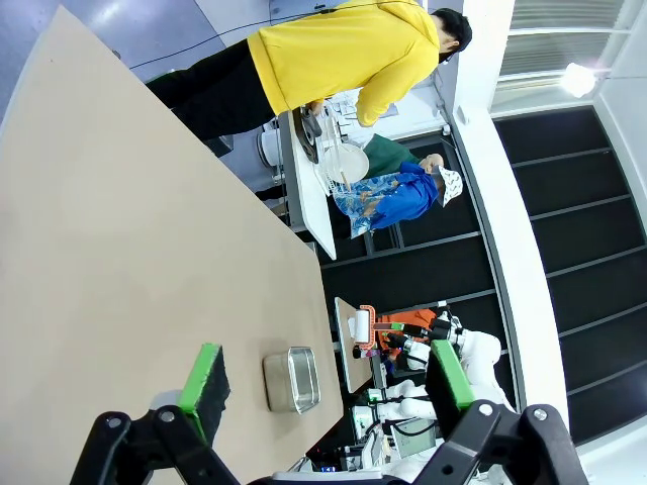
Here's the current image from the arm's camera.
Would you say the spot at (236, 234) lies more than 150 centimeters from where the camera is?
Nope.
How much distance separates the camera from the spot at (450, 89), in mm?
Its depth is about 3522 millimeters.
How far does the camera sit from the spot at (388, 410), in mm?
2000 millimeters from the camera.
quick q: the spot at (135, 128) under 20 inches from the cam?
Yep.
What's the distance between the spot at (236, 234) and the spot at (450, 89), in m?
They're about 3.643 meters apart.
